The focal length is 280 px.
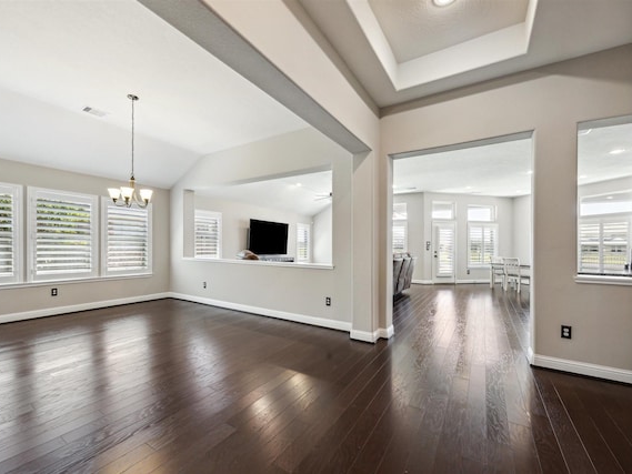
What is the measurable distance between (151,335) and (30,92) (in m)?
3.25

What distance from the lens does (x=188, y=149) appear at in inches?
200

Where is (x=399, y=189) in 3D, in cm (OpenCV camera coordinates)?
(240, -139, 831)

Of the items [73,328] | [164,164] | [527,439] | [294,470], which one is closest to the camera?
[294,470]

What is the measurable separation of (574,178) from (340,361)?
2834mm

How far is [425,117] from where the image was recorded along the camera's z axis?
3.34 meters

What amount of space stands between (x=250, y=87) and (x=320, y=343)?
3.11 meters

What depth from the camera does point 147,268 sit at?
18.4ft

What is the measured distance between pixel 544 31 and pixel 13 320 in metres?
7.15

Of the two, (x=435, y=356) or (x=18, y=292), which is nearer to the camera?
(x=435, y=356)

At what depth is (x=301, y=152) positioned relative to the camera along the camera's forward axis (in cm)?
415

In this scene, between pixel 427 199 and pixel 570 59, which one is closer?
pixel 570 59

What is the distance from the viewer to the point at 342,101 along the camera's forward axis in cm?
270

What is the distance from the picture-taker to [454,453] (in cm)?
166

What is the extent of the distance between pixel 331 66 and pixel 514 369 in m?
3.32

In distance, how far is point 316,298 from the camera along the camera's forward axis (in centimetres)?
409

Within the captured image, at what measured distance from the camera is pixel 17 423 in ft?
5.82

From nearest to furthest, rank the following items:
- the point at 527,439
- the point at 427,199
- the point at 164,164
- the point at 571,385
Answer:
the point at 527,439, the point at 571,385, the point at 164,164, the point at 427,199

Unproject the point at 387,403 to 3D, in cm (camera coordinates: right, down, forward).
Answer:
(53, 126, 215)

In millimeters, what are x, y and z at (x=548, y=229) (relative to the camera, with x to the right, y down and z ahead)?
(2220, -73, 2811)

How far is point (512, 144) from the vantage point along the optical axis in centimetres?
482

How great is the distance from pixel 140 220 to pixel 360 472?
5.75 m

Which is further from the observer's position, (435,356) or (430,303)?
(430,303)
